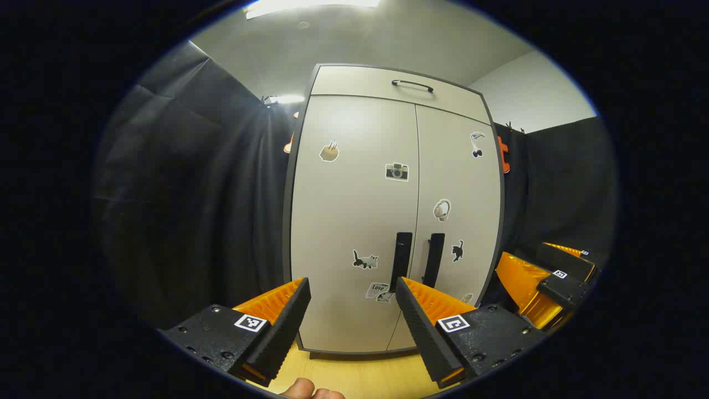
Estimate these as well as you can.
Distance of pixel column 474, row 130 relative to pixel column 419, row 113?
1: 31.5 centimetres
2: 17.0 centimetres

2: 17.0 centimetres

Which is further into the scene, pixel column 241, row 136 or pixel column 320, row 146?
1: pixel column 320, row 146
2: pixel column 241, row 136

2: pixel column 241, row 136

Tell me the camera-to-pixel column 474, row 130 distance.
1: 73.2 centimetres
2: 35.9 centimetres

2: 35.9 centimetres

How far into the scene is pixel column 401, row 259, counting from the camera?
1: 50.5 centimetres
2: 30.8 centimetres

2: 30.8 centimetres

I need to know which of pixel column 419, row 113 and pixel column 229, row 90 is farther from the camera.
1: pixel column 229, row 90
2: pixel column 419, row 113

1: pixel column 229, row 90

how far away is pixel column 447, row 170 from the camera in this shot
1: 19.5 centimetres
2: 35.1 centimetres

2: 35.1 centimetres

